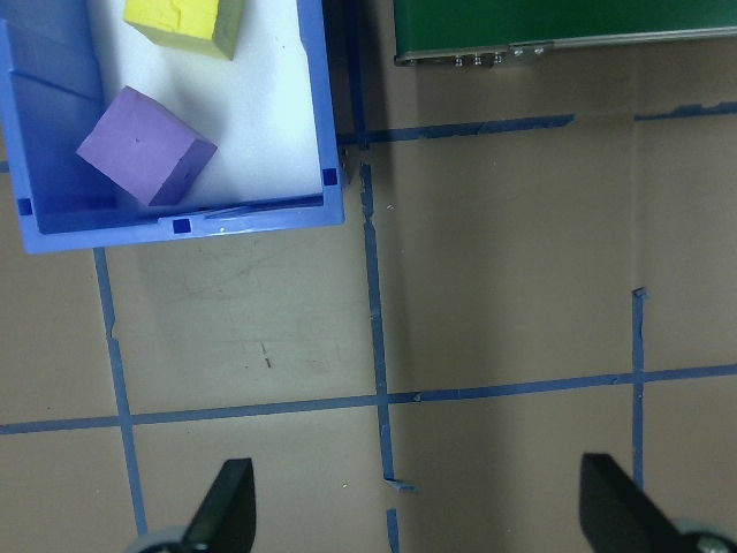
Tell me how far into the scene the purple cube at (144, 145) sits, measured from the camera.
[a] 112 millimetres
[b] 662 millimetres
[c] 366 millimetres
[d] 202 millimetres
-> [c]
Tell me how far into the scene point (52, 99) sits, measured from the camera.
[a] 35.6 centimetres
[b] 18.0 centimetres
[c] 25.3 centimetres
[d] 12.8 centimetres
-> [a]
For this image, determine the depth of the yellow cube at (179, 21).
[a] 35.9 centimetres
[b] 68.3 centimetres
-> [a]
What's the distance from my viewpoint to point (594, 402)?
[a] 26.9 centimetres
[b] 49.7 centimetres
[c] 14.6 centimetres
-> [b]
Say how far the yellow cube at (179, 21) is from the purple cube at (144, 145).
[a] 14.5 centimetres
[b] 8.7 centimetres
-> [b]
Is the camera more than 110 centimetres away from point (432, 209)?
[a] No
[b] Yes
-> [a]
